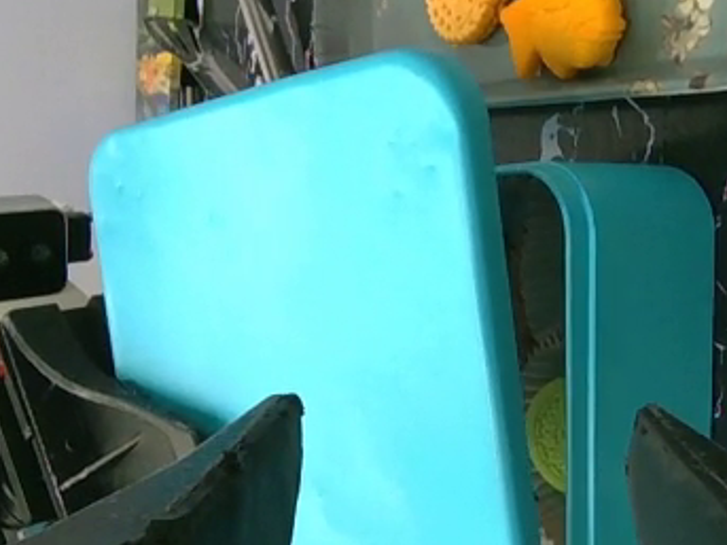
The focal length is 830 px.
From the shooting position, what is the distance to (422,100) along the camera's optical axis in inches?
8.31

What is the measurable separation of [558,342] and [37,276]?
0.785 feet

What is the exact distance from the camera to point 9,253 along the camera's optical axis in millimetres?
379

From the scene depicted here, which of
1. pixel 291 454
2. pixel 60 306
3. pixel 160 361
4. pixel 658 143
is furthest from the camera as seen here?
pixel 60 306

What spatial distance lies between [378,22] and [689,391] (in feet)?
0.83

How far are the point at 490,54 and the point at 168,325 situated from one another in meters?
0.16

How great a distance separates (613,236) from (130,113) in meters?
0.68

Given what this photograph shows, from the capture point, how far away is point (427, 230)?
0.713ft

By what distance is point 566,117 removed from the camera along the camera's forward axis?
12.03 inches

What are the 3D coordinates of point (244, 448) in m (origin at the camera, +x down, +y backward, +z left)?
(0.025, -0.120, 0.017)

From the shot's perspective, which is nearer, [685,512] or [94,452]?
[685,512]

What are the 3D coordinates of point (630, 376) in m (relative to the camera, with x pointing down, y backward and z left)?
(0.030, -0.230, -0.077)

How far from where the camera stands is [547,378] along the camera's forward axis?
0.952ft

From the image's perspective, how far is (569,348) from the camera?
22.4 centimetres

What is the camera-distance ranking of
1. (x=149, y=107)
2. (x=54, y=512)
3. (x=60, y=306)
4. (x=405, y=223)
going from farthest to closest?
1. (x=149, y=107)
2. (x=60, y=306)
3. (x=54, y=512)
4. (x=405, y=223)

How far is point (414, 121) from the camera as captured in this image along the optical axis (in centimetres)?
21.4

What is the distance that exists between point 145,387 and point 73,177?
0.54 meters

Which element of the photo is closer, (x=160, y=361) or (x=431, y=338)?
(x=431, y=338)

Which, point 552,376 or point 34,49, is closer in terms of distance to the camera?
point 552,376

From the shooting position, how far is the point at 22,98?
0.78 meters

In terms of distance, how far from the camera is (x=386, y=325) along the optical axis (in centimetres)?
23.2

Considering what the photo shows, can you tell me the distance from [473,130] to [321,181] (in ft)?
0.17

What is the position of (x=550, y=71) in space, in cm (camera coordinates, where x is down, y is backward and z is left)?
(-7.3, -29.9, -6.8)
